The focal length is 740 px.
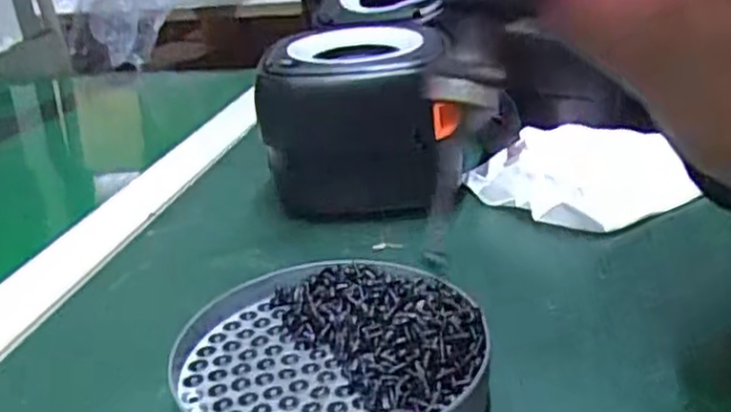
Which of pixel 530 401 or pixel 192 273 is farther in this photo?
pixel 192 273

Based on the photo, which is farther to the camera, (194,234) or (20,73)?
(20,73)

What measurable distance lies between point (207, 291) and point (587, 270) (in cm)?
18.3

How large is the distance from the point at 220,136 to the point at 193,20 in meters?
0.547

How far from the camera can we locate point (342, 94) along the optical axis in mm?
369

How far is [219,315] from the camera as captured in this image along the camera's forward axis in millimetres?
302

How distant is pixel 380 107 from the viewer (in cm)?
37.6

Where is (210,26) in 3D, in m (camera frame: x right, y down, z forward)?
(-0.222, -0.257, 1.076)

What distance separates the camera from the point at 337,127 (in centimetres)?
38.6

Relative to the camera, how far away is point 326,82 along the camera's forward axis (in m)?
0.364

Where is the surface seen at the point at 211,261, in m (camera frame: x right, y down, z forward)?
(-0.078, 0.028, 0.379)

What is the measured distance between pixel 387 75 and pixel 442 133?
4.4cm

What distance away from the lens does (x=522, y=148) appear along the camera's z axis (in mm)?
436

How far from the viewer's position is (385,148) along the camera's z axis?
40.0 centimetres

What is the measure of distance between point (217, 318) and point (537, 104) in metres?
0.218

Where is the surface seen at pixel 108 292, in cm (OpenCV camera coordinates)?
(-12.1, 4.1, 35.2)

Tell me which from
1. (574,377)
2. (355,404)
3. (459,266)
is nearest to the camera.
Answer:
(355,404)

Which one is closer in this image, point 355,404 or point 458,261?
point 355,404

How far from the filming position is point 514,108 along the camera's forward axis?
0.406 m

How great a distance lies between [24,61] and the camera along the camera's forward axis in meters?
0.958

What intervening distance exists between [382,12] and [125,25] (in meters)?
0.616

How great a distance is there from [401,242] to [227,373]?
13.5 cm

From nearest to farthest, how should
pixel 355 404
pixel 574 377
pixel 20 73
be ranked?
pixel 355 404
pixel 574 377
pixel 20 73
